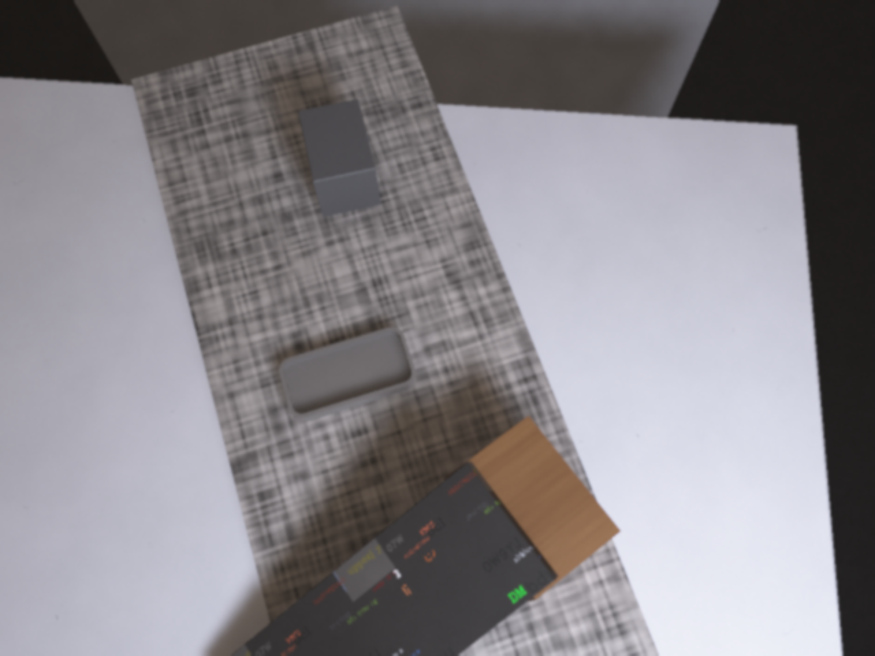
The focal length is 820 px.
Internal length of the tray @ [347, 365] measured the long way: 8.3 centimetres
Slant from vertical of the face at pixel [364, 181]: 0°
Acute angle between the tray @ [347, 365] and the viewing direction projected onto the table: 73°
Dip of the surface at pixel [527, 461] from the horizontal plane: 0°
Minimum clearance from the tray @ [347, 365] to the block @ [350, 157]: 10.0 centimetres
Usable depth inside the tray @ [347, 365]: 0.9 centimetres
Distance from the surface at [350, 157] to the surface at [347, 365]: 14.3 centimetres
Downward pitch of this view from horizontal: 70°
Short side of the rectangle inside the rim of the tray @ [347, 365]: 3.8 centimetres
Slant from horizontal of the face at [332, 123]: 0°
